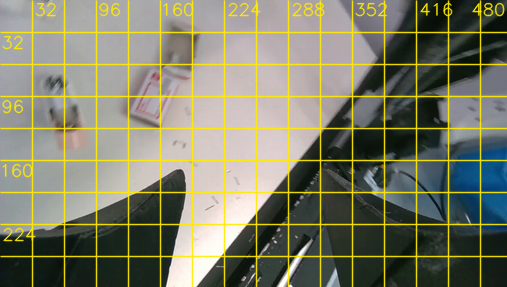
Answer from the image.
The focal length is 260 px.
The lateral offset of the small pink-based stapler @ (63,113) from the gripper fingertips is 188 mm left.
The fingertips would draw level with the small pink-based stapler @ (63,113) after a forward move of 104 mm.
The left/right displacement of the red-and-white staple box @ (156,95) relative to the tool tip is 115 mm left.
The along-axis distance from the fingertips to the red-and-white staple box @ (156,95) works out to 162 mm.
